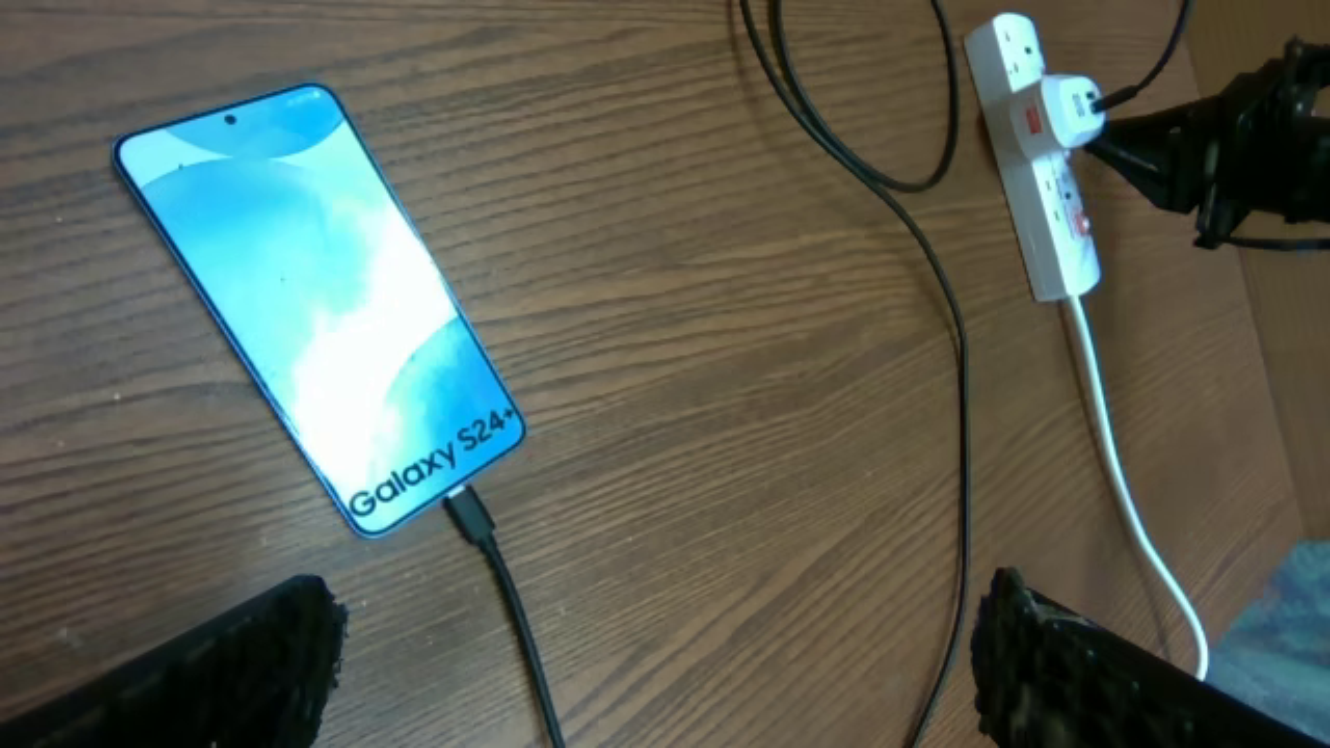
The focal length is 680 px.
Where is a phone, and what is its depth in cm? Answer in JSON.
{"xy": [256, 179], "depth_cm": 23.6}
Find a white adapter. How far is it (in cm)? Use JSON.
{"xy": [1042, 117], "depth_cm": 44.5}
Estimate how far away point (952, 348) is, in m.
0.443
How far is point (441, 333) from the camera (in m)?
0.264
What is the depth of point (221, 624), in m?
0.076
